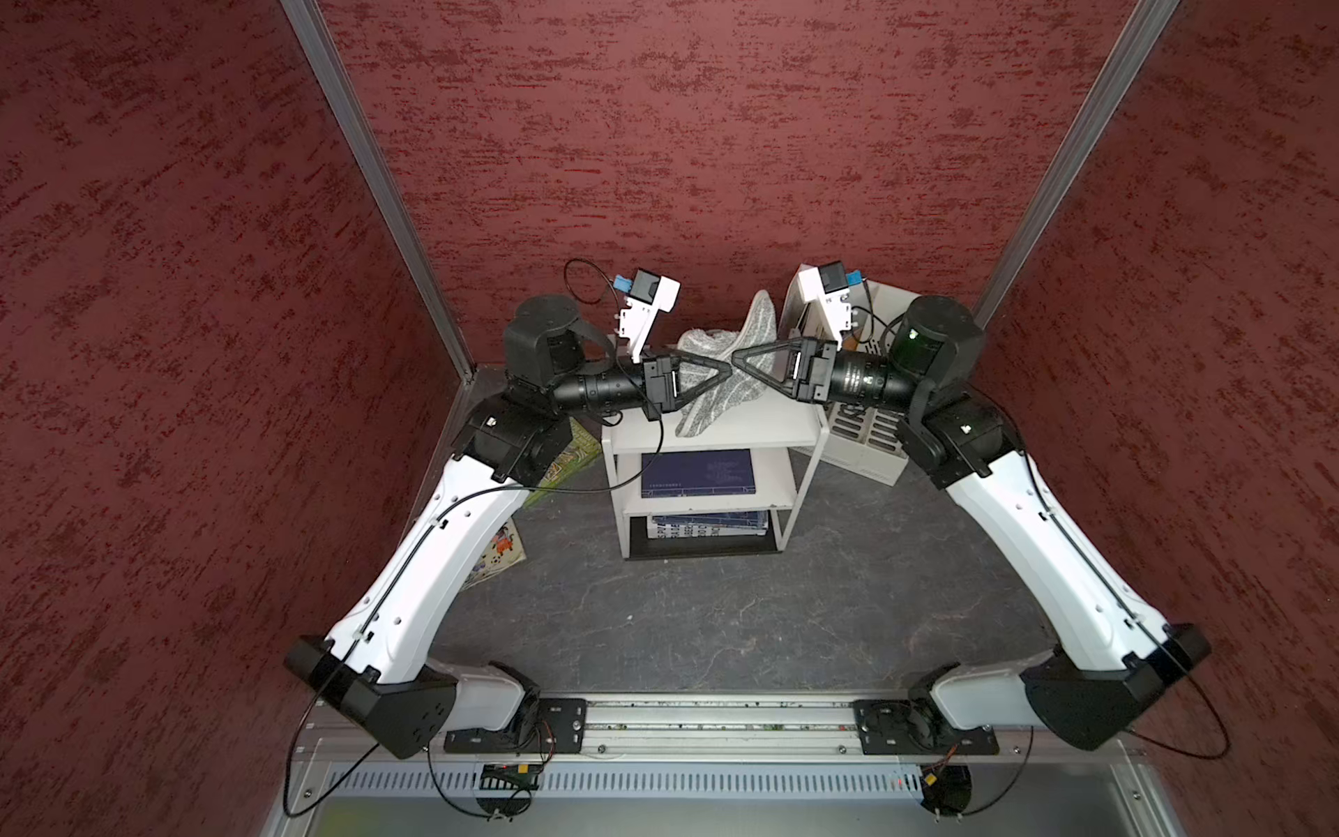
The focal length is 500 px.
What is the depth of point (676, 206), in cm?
94.8
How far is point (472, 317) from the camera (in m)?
1.153
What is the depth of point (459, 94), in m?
0.808
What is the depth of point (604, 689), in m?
0.791
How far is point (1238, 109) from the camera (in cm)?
62.0
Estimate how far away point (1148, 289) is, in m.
0.742
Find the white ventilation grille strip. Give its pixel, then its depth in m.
(565, 781), 0.715 m
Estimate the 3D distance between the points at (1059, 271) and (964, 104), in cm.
34.8
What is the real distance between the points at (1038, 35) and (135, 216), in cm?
116.3
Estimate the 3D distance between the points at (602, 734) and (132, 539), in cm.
61.4
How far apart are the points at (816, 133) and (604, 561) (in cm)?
83.0
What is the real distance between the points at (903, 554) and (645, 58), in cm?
93.8
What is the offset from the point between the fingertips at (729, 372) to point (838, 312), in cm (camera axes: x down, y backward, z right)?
-6.1, 2.0, 11.4
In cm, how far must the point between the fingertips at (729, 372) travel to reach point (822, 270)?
14.2
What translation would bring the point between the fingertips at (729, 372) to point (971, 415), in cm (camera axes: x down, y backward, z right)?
4.7, 7.8, 22.2
